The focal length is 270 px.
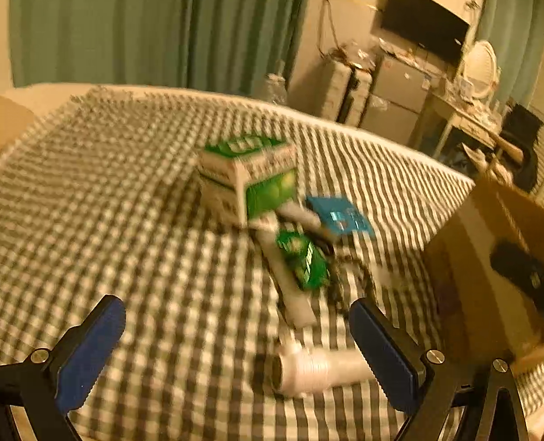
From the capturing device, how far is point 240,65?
192.0 cm

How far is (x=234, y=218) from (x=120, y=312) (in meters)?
0.212

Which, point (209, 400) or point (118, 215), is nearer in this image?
point (209, 400)

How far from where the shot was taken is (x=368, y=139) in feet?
1.925

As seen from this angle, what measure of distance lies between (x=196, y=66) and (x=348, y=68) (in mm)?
1205

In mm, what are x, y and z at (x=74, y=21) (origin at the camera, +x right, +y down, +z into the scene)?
(-751, -818, 656)

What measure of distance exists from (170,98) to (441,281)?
59.9cm

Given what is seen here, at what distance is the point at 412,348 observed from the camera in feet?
0.241

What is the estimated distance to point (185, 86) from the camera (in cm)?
200.1

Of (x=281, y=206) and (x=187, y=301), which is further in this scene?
(x=281, y=206)

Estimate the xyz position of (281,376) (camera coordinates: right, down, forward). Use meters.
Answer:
(0.011, 0.120, 0.187)

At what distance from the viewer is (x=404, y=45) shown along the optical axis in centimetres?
159.6

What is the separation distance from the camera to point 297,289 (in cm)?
27.3

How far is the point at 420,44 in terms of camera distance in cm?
154.8

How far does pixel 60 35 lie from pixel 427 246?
1291mm

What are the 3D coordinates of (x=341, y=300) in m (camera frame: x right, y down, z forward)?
(0.076, 0.085, 0.280)

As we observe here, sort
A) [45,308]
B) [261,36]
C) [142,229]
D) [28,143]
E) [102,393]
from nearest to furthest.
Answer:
[102,393]
[45,308]
[142,229]
[28,143]
[261,36]

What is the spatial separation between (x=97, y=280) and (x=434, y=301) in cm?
40.5

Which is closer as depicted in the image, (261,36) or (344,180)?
(344,180)

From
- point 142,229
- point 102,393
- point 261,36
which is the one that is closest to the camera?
point 102,393

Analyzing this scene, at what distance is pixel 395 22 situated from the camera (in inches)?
58.39

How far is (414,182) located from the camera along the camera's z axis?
0.502 meters

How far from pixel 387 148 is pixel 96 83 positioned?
49.21 inches
